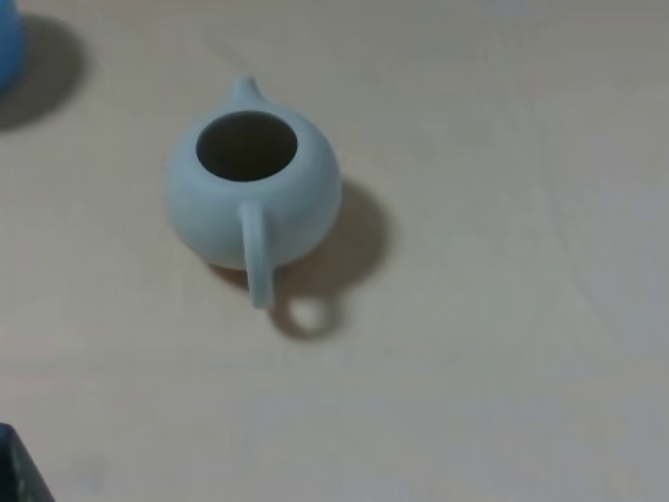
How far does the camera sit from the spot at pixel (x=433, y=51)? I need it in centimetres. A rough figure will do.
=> 60 centimetres
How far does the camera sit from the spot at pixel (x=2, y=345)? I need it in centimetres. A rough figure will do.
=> 45 centimetres
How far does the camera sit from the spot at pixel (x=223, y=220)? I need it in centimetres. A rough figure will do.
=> 43 centimetres
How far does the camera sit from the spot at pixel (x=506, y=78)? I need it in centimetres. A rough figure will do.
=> 58 centimetres
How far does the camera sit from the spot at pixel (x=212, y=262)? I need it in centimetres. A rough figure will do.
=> 46 centimetres
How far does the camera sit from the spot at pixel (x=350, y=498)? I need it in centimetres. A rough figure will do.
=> 39 centimetres
